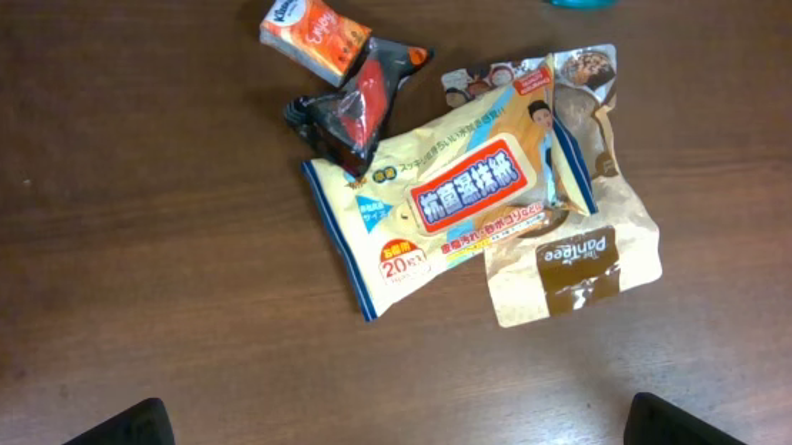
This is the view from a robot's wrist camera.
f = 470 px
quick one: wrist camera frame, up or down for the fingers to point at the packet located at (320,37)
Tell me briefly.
Up, in the image.
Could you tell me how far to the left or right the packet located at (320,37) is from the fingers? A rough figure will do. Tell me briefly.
About 6 cm left.
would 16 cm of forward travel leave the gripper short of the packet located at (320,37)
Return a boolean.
True
